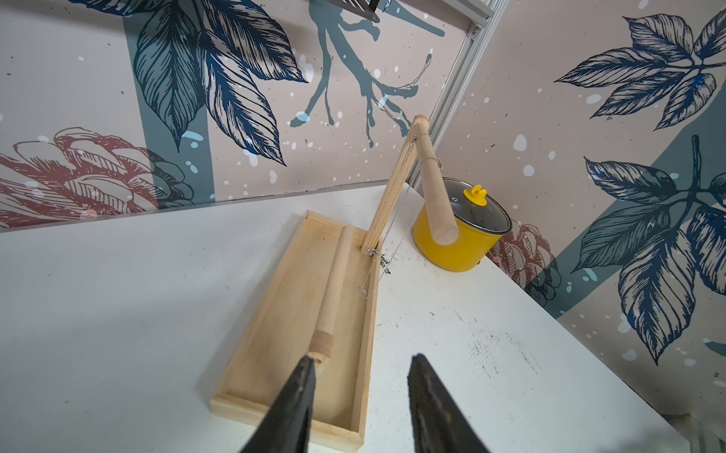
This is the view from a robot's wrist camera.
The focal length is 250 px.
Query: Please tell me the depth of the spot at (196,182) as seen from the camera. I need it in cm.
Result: Roughly 45.8cm
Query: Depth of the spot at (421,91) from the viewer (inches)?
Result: Roughly 25.5in
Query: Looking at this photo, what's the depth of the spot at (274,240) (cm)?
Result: Roughly 44.5cm
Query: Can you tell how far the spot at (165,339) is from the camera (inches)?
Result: Roughly 11.3in
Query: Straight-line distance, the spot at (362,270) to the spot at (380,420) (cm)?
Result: Roughly 21.2cm
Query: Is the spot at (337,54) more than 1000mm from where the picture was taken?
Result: Nope
